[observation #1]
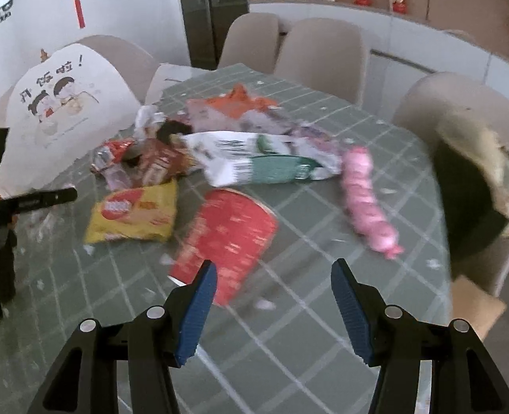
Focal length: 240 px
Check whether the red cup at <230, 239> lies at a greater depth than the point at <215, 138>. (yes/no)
No
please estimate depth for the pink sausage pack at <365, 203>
The depth is 0.23 metres.
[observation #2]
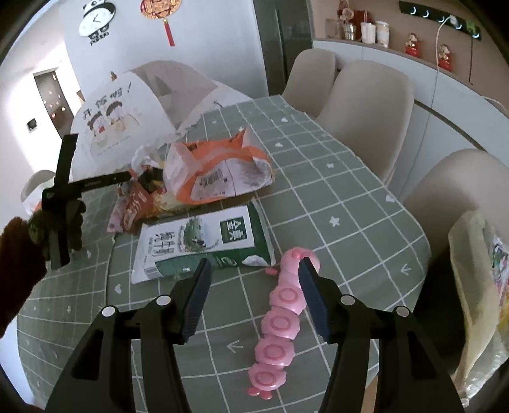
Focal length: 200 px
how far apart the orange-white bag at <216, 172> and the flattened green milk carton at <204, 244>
They're about 0.10 metres apart.
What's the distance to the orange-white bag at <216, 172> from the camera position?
Depth: 0.25 metres.
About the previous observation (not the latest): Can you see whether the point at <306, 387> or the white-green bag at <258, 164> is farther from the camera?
The white-green bag at <258, 164> is further.
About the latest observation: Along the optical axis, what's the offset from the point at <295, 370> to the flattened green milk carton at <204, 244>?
About 0.07 metres further away.
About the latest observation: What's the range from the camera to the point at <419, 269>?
About 0.16 metres from the camera.
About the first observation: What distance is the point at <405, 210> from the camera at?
The depth is 0.25 metres.
